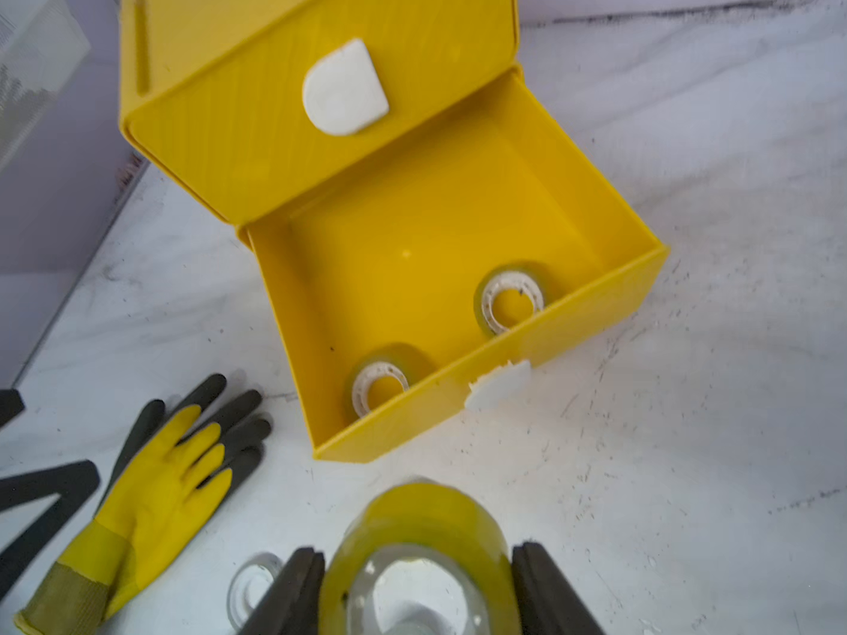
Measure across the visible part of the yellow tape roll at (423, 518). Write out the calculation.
True size ≈ 3.9 cm
Edge pixels: (320, 593), (514, 593)
Size in pixels = 514 − 320 = 194 px
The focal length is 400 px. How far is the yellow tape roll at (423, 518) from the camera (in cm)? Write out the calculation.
Distance from the camera = focal length × true size / size in pixels = 400 × 3.9 / 194 = 8.0 cm
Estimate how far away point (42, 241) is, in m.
0.565
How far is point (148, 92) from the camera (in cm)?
18.2
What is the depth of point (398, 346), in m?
0.262
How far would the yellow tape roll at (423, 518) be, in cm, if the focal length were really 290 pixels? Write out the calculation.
Distance from the camera = focal length × true size / size in pixels = 290 × 3.9 / 194 = 5.8 cm
